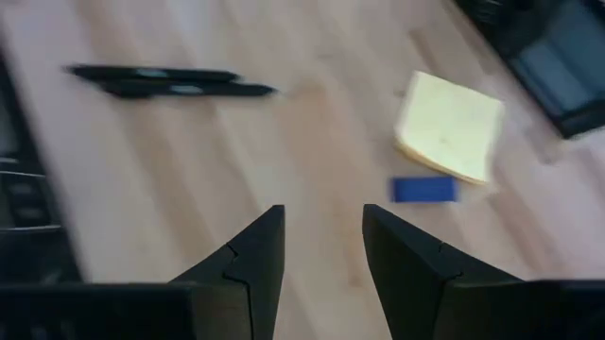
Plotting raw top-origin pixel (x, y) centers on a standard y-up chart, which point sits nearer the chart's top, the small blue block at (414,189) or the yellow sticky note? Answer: The small blue block.
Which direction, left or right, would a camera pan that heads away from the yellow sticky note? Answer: Left.
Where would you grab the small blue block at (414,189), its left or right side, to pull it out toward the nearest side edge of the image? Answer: Right.
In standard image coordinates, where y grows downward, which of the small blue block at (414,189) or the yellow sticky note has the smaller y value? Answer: The yellow sticky note.
